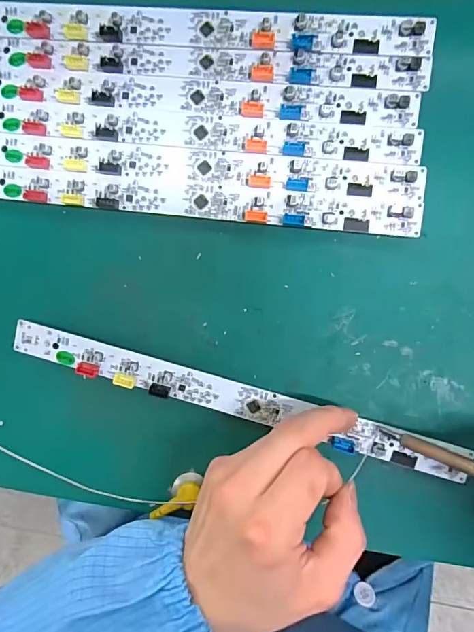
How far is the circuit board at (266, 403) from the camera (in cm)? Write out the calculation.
Edge pixels: (14, 345), (467, 477)
Physical span ≈ 29.4 cm
Apparent span = √((467 - 14)² + (477 - 345)²) = 472 px
Focal length ≈ 410 px
Distance from the camera = focal length · physical span / apparent span = 410 · 29.4 / 472 = 25.5 cm
